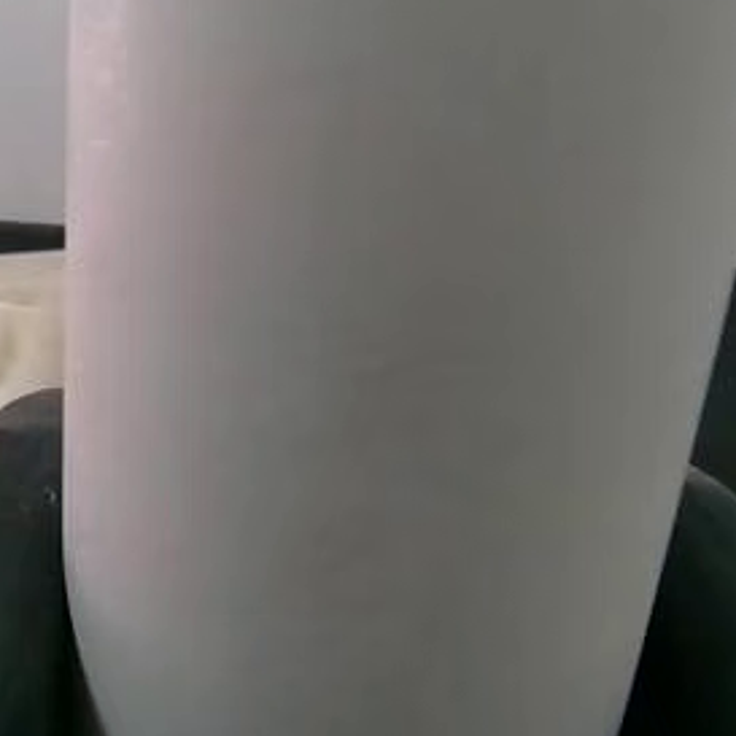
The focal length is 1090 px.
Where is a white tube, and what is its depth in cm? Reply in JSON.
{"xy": [424, 87], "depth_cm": 5.2}
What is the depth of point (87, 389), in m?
0.06
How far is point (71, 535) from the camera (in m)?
0.06
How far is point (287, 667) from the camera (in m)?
0.06
